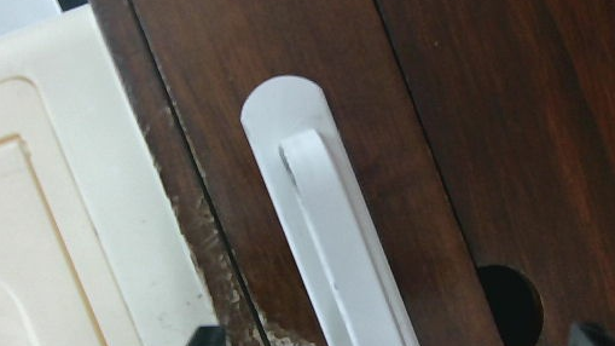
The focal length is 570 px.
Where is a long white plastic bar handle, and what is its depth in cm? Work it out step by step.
Position in the image: (288, 121)
Endpoints: (310, 299), (389, 268)
Apparent size = √((389 - 310)² + (299 - 268)²) = 85 px
Physical size ≈ 2.8 cm
Distance from the camera = focal length · physical size / apparent size = 570 · 2.8 / 85 = 18.8 cm
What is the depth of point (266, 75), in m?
0.20
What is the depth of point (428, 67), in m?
0.20
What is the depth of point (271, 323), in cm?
19.9
